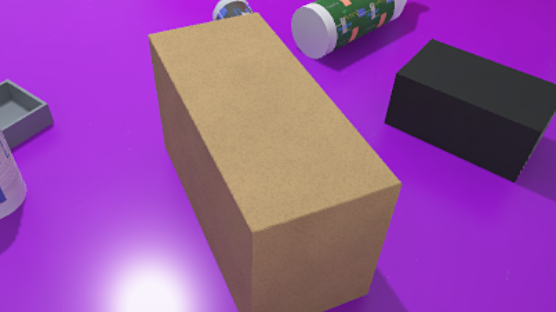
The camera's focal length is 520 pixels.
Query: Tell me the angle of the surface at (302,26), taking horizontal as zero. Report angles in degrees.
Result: 90°.
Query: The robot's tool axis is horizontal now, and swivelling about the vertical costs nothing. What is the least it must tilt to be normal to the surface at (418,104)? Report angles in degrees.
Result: 0°.
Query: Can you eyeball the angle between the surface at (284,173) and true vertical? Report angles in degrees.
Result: 90°.
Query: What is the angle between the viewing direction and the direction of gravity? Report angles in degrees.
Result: 46°.
